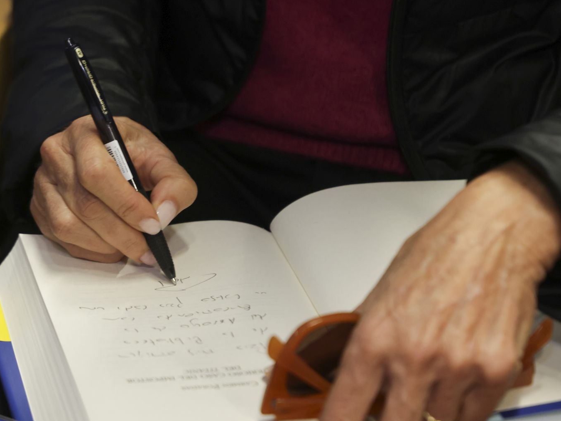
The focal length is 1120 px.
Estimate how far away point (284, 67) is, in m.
0.74
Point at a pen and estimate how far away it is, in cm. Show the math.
Pixel: (115, 144)
Edges: (69, 39), (175, 283)
Apparent size = sqrt((175 - 69)^2 + (283 - 39)^2) = 266 px
Real size ≈ 14.7 cm
Distance = focal length * real size / apparent size = 1120 * 14.7 / 266 = 61.9 cm
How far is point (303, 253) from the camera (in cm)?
62.4
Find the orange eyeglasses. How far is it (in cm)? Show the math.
Pixel: (324, 358)
Edges: (269, 375), (551, 336)
Apparent size = sqrt((551 - 269)^2 + (375 - 336)^2) = 285 px
Real size ≈ 13.1 cm
Distance = focal length * real size / apparent size = 1120 * 13.1 / 285 = 51.5 cm
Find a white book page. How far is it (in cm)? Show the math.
Pixel: (174, 332)
Edges: (64, 348), (315, 312)
Apparent size = sqrt((315 - 64)^2 + (348 - 312)^2) = 254 px
Real size ≈ 12.9 cm
Distance = focal length * real size / apparent size = 1120 * 12.9 / 254 = 56.9 cm
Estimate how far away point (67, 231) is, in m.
0.62
